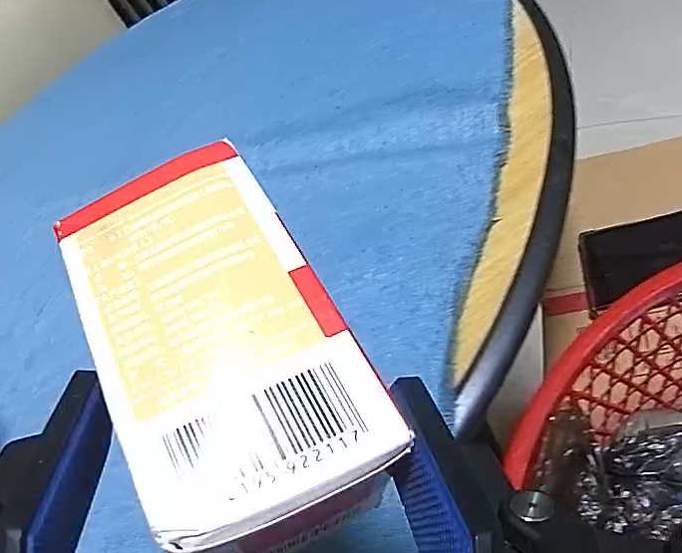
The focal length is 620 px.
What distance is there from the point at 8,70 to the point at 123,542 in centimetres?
90.5

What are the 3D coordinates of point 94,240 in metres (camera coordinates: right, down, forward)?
(-0.054, -0.007, 0.127)

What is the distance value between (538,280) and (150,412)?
18.2 cm

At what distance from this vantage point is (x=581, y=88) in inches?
48.19

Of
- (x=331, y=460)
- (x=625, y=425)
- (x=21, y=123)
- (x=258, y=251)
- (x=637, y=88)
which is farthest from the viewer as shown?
(x=637, y=88)

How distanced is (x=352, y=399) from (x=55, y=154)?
59.3cm

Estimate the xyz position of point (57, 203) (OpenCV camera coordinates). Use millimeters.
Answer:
(-253, -63, 504)

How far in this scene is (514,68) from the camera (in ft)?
1.08

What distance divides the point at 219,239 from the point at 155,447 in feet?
0.15

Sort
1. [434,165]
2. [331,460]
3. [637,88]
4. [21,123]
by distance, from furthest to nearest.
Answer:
[637,88]
[21,123]
[434,165]
[331,460]

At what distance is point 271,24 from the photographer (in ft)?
1.76

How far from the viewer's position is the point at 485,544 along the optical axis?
7.6cm

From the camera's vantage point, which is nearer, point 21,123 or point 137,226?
point 137,226

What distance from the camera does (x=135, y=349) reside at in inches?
4.26

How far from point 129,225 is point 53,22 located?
102.2cm

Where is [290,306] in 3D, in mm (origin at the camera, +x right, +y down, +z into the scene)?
(-9, 6, 114)

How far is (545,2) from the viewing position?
1492mm

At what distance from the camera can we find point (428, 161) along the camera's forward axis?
31.1 centimetres

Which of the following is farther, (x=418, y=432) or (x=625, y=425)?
(x=625, y=425)

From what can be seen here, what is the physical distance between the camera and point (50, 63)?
0.93 meters

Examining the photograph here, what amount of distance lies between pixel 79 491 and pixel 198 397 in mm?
26

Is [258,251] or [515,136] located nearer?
[258,251]

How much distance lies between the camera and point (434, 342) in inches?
9.42
